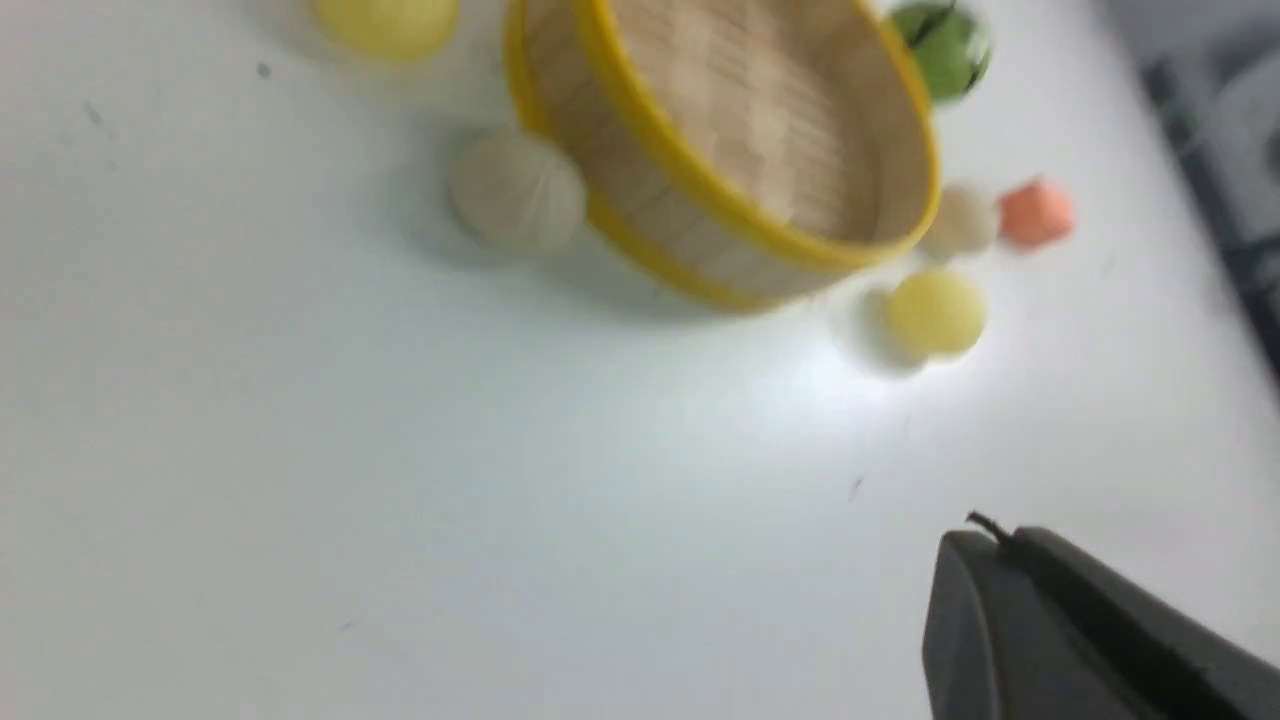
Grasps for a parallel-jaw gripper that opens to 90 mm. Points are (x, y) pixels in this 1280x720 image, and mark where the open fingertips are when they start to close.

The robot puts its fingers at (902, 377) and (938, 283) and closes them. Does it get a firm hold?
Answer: Yes

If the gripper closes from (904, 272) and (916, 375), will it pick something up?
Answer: Yes

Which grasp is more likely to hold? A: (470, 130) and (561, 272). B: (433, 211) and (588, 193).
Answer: A

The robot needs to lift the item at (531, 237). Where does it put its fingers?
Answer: [[462, 116], [558, 290]]

